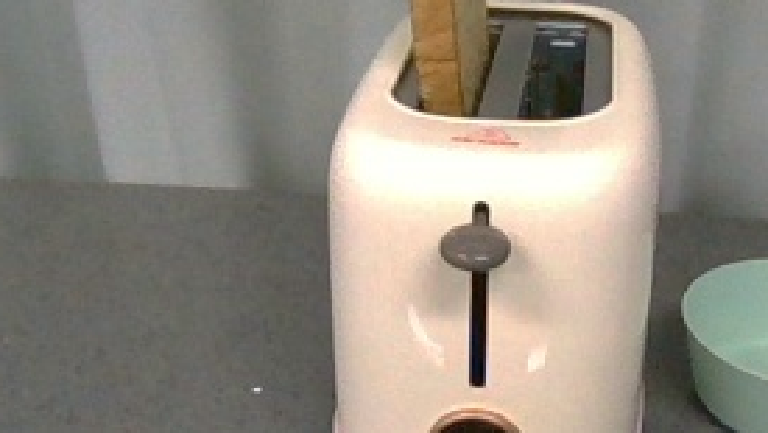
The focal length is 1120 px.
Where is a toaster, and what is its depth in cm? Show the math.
Pixel: (492, 236)
Endpoints: (330, 252), (652, 252)
Apparent size = 652 − 330 = 322 px
Real size ≈ 12.1 cm
Distance = focal length × real size / apparent size = 1120 × 12.1 / 322 = 42.1 cm
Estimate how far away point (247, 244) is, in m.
0.693
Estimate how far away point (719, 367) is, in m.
0.506
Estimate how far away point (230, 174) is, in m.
0.751
